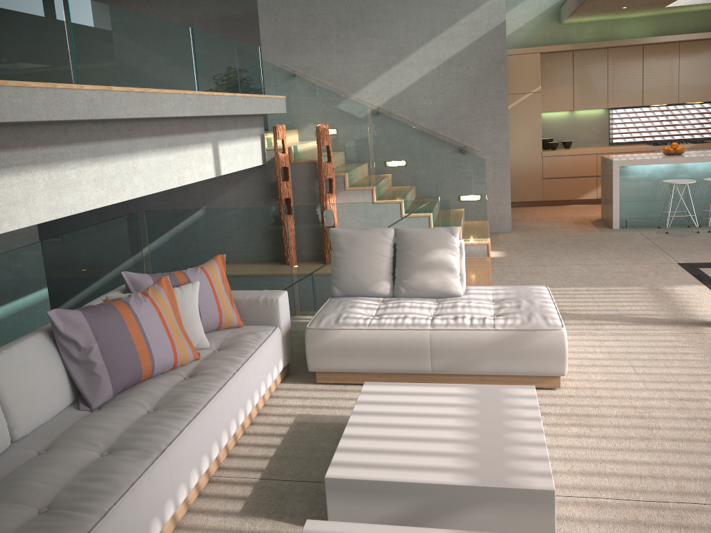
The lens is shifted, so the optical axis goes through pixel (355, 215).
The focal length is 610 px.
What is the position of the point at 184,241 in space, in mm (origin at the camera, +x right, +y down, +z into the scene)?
(-1521, 232, 5451)

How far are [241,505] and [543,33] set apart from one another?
940 centimetres

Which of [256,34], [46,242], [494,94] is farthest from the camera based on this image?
[256,34]

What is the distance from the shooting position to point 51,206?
3.64 meters

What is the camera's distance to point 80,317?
3001mm

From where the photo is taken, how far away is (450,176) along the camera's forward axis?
7005 millimetres

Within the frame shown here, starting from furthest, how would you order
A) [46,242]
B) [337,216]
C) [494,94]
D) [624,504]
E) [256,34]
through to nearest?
[256,34] → [494,94] → [337,216] → [46,242] → [624,504]

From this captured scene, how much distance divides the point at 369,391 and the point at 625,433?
132 cm

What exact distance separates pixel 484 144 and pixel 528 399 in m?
5.52

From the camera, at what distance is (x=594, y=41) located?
1013cm

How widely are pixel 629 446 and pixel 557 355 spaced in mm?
665

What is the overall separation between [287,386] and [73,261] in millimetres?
1940

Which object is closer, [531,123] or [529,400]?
[529,400]

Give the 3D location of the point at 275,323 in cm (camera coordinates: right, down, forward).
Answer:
(-52, 70, 395)

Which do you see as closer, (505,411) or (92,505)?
(92,505)

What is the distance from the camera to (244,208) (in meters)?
5.29

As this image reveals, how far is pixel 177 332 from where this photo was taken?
3.32m

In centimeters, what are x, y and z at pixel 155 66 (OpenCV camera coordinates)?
(-153, -114, 470)

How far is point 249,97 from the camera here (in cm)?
603

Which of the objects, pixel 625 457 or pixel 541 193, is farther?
pixel 541 193

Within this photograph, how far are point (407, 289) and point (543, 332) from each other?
3.48 feet

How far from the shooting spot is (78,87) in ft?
11.3

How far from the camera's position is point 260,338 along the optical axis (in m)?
3.71
